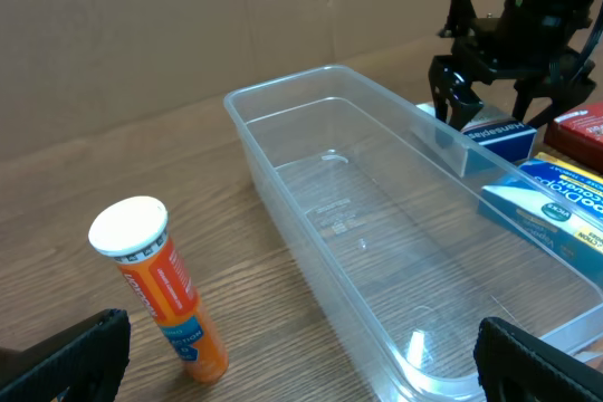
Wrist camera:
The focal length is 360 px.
Operator: What lateral offset separates the container at pixel (130, 238) from the gripper's fingertips?
Options: right 7.2 cm | left 7.2 cm
Robot: left 7.2 cm
Operator: how far to the red box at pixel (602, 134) from the fingertips
Options: 20.2 cm | 40.1 cm | 28.4 cm
Robot: 40.1 cm
Operator: How much farther forward along the approach axis is the container at pixel (130, 238) than the fingertips?
Options: 18.0 cm | 12.5 cm | 6.0 cm | 8.7 cm
Robot: 6.0 cm
